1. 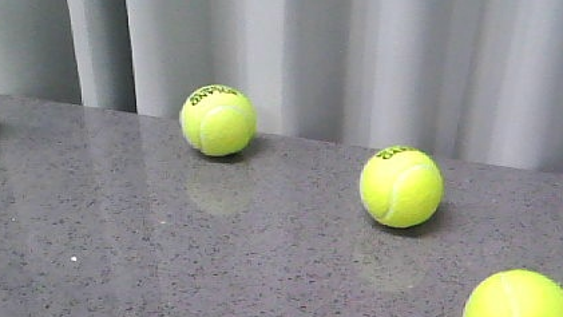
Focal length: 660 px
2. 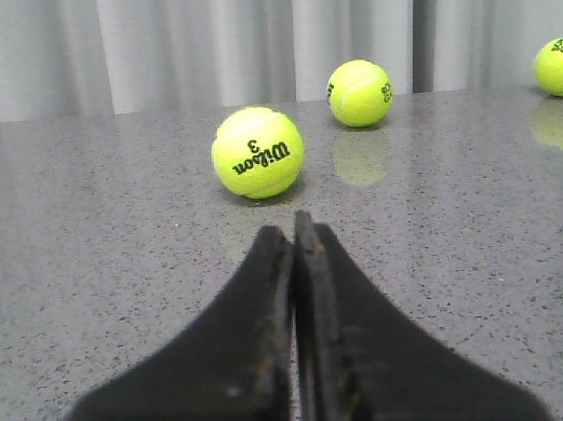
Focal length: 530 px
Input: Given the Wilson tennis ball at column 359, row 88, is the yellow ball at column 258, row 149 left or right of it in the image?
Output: Left.
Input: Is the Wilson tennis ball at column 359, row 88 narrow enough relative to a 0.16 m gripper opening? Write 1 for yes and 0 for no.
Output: 1
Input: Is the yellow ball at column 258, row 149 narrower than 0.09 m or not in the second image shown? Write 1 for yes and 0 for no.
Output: 1
